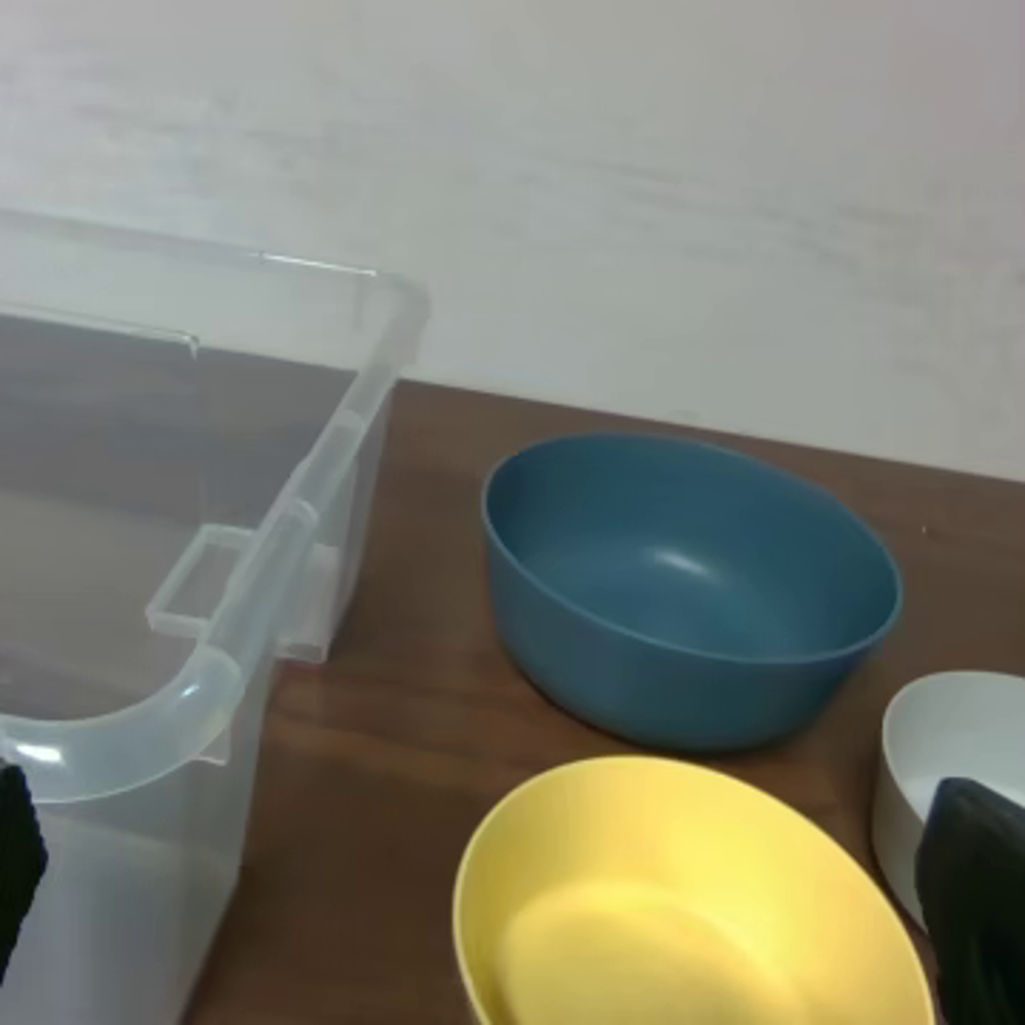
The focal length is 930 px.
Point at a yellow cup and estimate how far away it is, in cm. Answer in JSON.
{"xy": [664, 906], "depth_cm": 28.4}
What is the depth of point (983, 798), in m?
0.085
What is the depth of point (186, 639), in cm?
35.8
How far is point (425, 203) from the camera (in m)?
0.545
